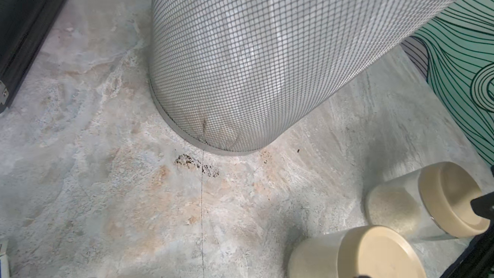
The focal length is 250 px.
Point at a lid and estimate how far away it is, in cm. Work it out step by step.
Pixel: (449, 188)
Edge pixels: (426, 208), (481, 191)
Span in the image = √((481 - 426)² + (208 - 191)²) = 58 px
True span ≈ 7.1 cm
Depth = focal length × true span / span in the image = 250 × 7.1 / 58 = 30.6 cm
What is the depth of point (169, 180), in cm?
30.1
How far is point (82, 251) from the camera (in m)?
0.245
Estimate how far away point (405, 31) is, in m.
0.168
